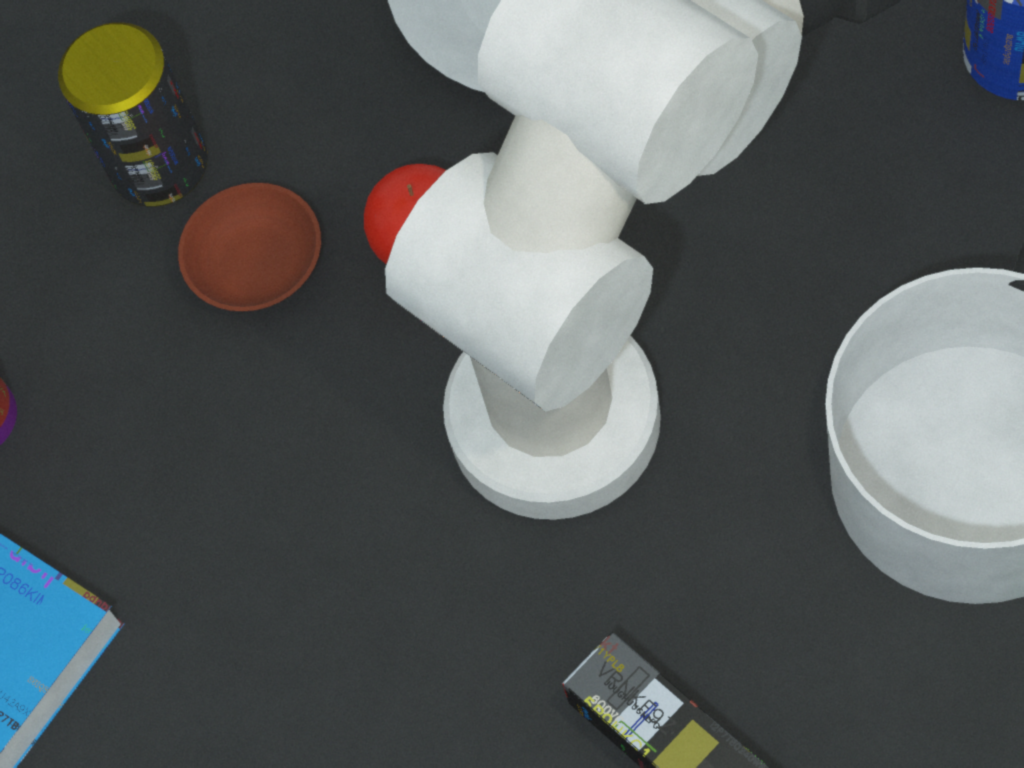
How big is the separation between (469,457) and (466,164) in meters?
0.214

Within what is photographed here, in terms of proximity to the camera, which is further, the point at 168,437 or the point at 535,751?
the point at 168,437

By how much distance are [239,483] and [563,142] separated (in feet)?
1.202

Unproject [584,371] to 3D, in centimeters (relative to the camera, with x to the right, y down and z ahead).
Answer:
(3.9, -0.7, 127.6)

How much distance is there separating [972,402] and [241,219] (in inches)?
18.69

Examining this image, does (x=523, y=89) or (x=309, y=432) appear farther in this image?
(x=309, y=432)

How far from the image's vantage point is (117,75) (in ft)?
4.733

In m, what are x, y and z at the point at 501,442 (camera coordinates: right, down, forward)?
(-0.006, 0.035, 1.404)

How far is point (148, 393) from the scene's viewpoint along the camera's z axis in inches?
58.51

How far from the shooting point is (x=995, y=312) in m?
1.386

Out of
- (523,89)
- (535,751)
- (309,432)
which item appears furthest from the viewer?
(309,432)

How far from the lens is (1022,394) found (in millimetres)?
1411

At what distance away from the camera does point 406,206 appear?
1.447 metres

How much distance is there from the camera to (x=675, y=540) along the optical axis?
1.403 metres

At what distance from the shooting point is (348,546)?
142.6 centimetres

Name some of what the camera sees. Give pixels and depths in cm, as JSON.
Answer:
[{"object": "can", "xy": [133, 113], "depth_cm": 144.2}]

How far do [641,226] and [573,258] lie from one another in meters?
0.278

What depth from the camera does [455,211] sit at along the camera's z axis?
1242 millimetres
